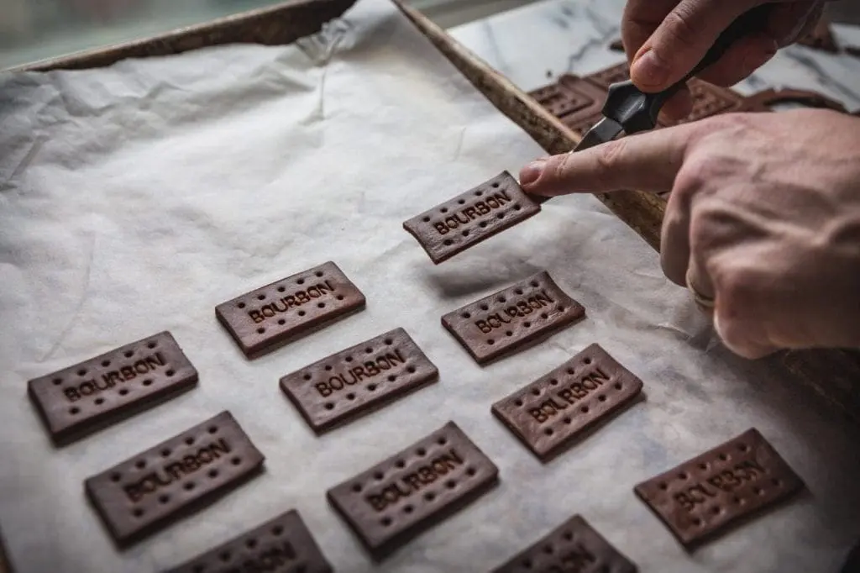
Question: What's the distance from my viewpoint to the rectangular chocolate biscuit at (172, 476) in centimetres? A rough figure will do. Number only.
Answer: 48

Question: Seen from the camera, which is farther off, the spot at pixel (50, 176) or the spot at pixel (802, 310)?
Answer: spot at pixel (50, 176)

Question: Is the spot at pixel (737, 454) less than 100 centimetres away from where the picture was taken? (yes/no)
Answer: yes

